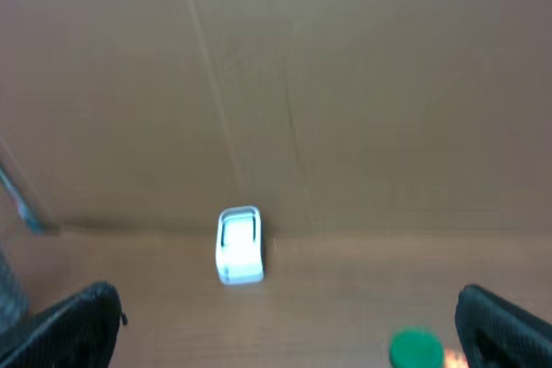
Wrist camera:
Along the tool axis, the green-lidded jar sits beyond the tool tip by 230 millimetres.
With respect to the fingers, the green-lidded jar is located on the right.
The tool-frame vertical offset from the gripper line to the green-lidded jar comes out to 310 millimetres down.
